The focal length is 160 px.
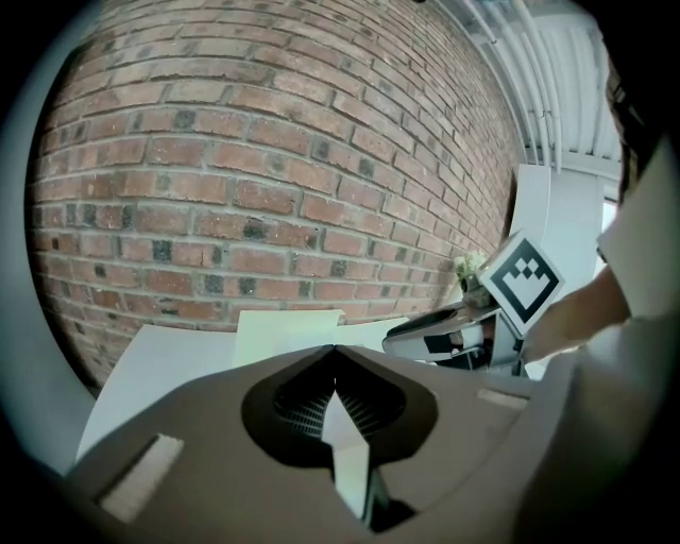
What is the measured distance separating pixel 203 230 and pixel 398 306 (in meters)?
0.581

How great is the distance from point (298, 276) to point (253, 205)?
6.57 inches

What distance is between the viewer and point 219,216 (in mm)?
234

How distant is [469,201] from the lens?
0.538 metres

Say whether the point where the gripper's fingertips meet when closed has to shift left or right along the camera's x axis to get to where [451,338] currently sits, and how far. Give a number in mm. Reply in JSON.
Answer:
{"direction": "right", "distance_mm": 100}

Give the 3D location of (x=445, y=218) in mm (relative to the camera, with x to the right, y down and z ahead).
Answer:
(388, -185, 493)

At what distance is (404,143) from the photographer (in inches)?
12.95

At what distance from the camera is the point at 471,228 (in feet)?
2.010

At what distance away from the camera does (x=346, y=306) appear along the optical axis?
0.428 meters

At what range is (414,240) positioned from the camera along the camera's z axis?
45.7 cm

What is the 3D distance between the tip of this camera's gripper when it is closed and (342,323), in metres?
0.348

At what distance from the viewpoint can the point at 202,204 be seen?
0.214 m

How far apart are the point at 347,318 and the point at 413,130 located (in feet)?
1.832

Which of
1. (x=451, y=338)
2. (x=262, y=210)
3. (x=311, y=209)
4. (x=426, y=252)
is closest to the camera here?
(x=451, y=338)

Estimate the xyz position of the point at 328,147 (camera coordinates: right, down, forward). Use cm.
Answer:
(-1.6, -24.1, 26.8)

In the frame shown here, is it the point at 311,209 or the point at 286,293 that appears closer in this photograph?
the point at 311,209

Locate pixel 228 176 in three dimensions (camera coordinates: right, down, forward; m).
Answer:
(-0.183, -0.158, 0.218)

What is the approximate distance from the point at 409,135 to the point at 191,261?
1.895ft

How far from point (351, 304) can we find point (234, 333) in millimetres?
301

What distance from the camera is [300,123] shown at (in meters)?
0.230

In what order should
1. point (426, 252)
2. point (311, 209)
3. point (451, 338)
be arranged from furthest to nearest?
point (426, 252), point (311, 209), point (451, 338)

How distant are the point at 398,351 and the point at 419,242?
0.404 m

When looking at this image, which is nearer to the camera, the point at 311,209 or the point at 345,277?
the point at 311,209

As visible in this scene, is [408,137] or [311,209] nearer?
[311,209]

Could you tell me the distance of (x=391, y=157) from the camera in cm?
32.9

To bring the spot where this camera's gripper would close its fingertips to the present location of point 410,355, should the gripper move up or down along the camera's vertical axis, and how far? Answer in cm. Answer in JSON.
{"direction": "down", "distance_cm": 3.8}

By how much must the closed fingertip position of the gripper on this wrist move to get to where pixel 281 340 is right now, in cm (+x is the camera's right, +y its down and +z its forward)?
(-12.1, 8.9, 18.8)
